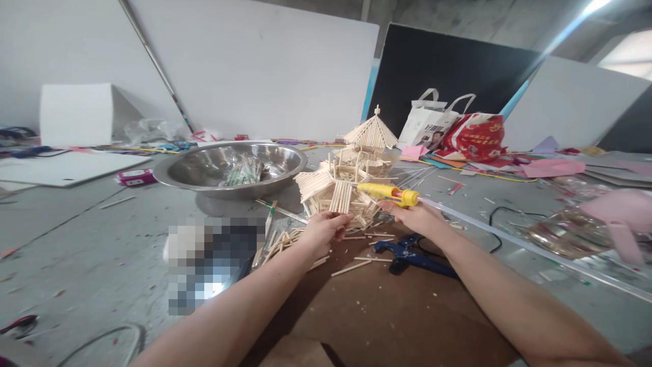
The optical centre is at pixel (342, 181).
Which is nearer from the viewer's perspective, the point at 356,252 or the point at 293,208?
the point at 356,252

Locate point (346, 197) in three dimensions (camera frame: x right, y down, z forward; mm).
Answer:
(7, 40, 307)

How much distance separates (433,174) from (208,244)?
0.73 m

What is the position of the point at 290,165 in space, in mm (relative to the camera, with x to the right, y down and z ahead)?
(-159, -67, 490)

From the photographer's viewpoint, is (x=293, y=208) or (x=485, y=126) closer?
(x=293, y=208)

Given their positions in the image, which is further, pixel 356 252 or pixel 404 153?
pixel 404 153

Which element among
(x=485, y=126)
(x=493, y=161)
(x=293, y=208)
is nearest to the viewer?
(x=293, y=208)

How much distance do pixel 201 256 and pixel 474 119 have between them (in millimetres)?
1051

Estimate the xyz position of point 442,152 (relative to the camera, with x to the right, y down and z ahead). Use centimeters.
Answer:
(52.7, -20.7, 85.6)

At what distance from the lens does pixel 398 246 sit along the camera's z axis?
1.043 ft

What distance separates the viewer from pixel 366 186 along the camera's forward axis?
27.2 centimetres

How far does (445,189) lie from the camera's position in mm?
562

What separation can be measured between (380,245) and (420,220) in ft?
0.44

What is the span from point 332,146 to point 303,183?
570 millimetres

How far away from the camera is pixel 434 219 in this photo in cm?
22.2

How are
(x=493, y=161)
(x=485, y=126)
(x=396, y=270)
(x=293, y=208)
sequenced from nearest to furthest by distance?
(x=396, y=270)
(x=293, y=208)
(x=485, y=126)
(x=493, y=161)

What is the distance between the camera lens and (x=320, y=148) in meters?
0.80

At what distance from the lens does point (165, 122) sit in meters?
0.60

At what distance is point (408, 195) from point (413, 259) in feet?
0.60

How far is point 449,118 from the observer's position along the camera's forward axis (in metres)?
0.73

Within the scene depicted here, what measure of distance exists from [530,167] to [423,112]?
0.60m

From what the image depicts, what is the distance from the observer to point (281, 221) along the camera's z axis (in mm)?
368

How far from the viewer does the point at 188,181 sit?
39.8 centimetres
